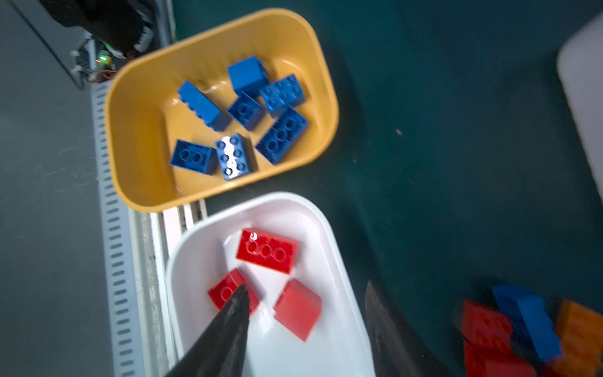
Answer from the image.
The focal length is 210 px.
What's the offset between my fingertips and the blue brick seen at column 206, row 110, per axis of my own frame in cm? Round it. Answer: The move is 11 centimetres left, 4 centimetres up and 20 centimetres forward.
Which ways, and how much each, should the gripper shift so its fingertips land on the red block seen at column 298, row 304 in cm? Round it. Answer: 0 centimetres left, 12 centimetres down and 7 centimetres forward from the fingertips.
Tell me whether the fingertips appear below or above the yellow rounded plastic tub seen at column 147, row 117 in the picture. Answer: The fingertips appear below the yellow rounded plastic tub seen at column 147, row 117 in the picture.
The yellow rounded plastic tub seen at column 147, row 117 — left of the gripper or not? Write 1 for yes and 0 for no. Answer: 1
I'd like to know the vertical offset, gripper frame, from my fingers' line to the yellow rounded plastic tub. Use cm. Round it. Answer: Moving 2 centimetres up aligns it.
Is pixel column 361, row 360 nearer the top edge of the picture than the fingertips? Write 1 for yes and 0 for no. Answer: 0.
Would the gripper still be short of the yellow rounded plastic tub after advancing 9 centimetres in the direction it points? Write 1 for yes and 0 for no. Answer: 1
